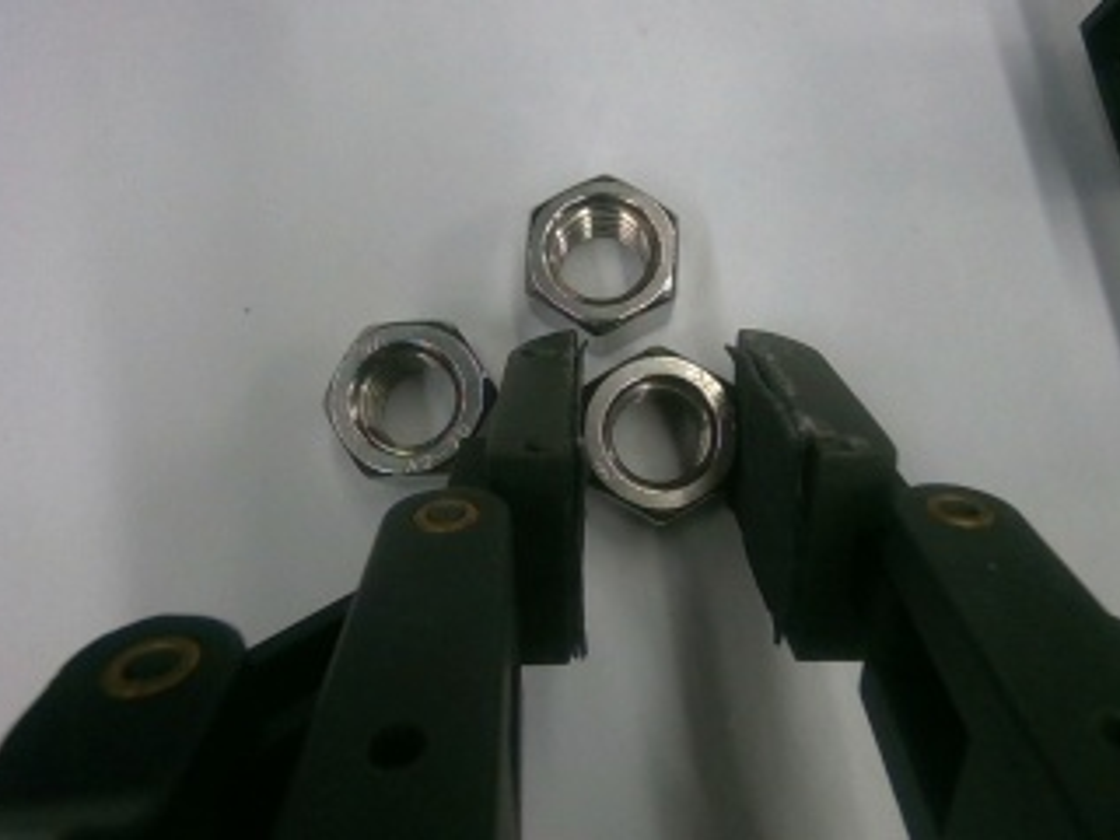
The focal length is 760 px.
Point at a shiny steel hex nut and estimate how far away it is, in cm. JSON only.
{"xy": [659, 376], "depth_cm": 9.4}
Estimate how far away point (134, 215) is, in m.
0.117
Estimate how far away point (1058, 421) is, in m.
0.110
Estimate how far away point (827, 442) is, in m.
0.072
